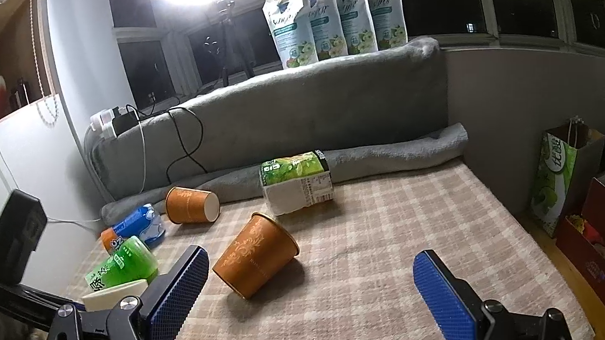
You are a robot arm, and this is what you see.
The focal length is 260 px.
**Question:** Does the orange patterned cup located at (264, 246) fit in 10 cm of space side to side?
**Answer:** yes

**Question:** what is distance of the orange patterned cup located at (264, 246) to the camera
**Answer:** The camera is 26.1 cm from the orange patterned cup located at (264, 246).

